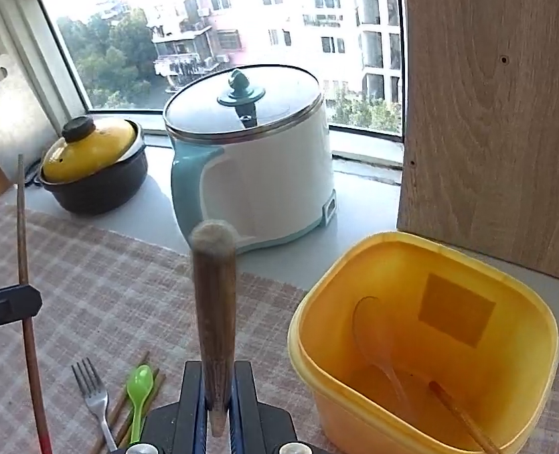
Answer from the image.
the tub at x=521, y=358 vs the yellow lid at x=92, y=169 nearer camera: tub
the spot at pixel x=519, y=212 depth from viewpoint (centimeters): 36.4
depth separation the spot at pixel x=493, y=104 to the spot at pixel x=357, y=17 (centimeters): 12.6
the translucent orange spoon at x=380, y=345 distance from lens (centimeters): 28.2
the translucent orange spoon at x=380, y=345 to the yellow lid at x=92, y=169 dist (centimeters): 41.4
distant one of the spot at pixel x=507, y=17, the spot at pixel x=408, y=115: spot at pixel x=408, y=115
